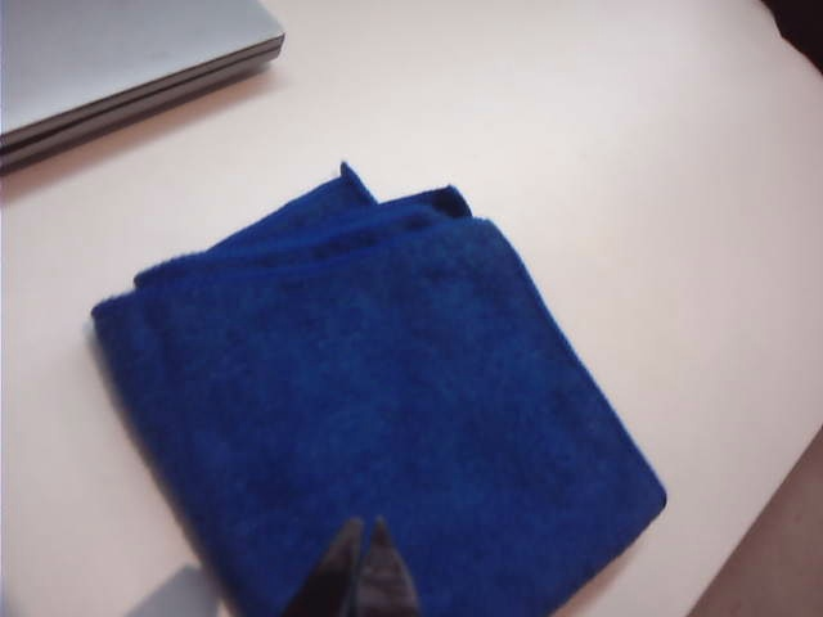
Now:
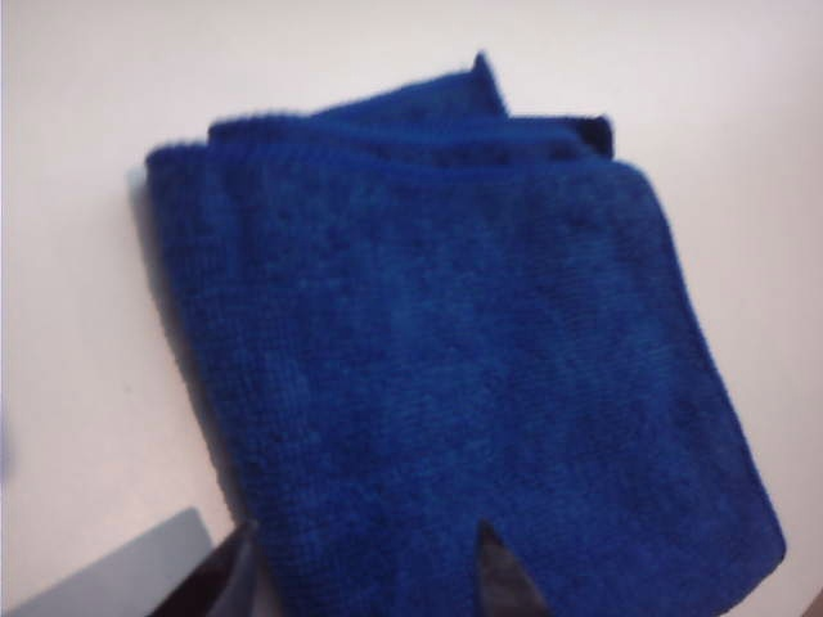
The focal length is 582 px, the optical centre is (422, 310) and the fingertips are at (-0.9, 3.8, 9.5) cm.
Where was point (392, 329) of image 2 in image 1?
[294, 392]
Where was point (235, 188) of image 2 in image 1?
[154, 319]
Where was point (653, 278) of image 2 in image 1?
[513, 302]
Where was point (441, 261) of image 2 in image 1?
[330, 331]
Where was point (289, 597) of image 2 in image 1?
[242, 601]
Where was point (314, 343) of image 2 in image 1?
[229, 417]
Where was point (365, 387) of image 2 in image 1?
[276, 440]
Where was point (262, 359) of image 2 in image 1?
[192, 437]
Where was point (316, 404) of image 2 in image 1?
[238, 460]
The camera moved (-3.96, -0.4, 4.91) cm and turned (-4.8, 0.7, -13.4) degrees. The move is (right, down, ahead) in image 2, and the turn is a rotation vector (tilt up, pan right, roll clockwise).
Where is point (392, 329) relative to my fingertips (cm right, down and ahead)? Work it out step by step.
Match in image 1: (294, 392)
Lens distortion: small
Without the rotation = (294, 392) rotated by (4.8, -0.7, 13.4) degrees = (278, 311)
Disparity in x = 278 - 392 = -114 px
Pixels from centre = 278 - 422 = -144 px
Depth = (focal length · move right - pixels from centre · move ahead) / disparity = (582 · (-3.96) - (-144) · 4.91) / (-114) = (-2304.72 - (-707.04)) / (-114) = -1597.68 / (-114) = 14.0 cm
Right of the camera = (x - centre x) · depth / focal length = (392 - 422) · 14.0 / 582 = -0.7 cm
Down from the camera = (y - centre y) · depth / focal length = (329 - 310) · 14.0 / 582 = 0.5 cm
From the fingertips = (right, down, depth) - fingertips = (-0.7, 0.5, 14.0) - (-0.9, 3.8, 9.5) = (0.2, -3.3, 4.5) cm
Is that point where the fingertips would close? no
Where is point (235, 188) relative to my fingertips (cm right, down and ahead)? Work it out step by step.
Match in image 1: (154, 319)
Lens distortion: small
Without the rotation = (154, 319) rotated by (4.8, -0.7, 13.4) degrees = (155, 206)
Disparity in x = 155 - 235 = -80 px
Pixels from centre = 155 - 422 = -267 px
Depth = (focal length · move right - pixels from centre · move ahead) / disparity = (582 · (-3.96) - (-267) · 4.91) / (-80) = (-2304.72 - (-1310.97)) / (-80) = -993.75 / (-80) = 12.4 cm
Right of the camera = (x - centre x) · depth / focal length = (235 - 422) · 12.4 / 582 = -4.0 cm
Down from the camera = (y - centre y) · depth / focal length = (188 - 310) · 12.4 / 582 = -2.6 cm
From the fingertips = (right, down, depth) - fingertips = (-4.0, -2.6, 12.4) - (-0.9, 3.8, 9.5) = (-3.1, -6.4, 2.9) cm
Is that point where the fingertips would close? no
